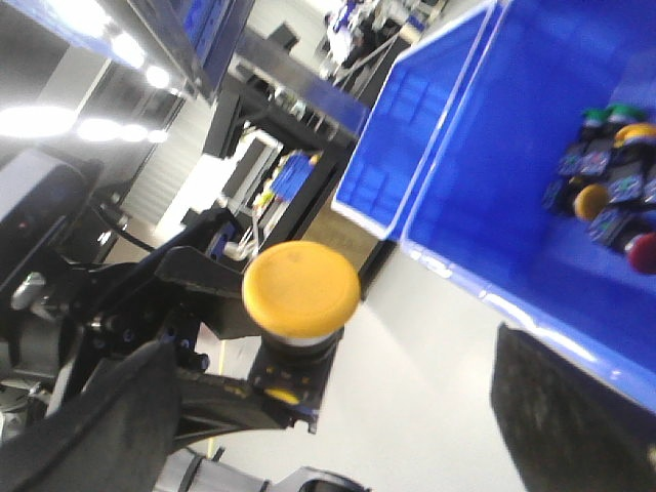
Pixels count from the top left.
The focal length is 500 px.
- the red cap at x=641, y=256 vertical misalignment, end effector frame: Down: 9.6 centimetres
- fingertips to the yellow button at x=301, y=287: 4.9 centimetres
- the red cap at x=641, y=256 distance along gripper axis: 29.6 centimetres
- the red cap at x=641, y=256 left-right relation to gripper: Right
